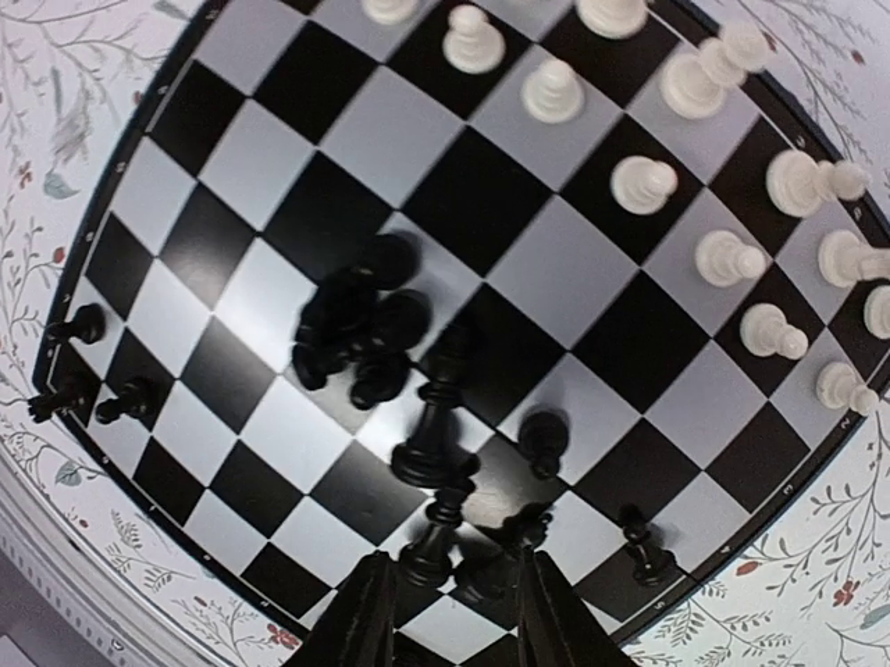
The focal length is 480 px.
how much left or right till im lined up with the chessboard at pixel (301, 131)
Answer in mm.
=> left: 45 mm
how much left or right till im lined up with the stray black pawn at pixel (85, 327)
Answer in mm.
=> left: 141 mm
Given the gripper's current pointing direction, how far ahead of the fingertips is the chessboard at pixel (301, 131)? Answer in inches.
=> 3.2 in
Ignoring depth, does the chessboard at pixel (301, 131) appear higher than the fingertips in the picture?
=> yes
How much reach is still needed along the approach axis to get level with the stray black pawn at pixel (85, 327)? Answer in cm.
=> 7.2 cm
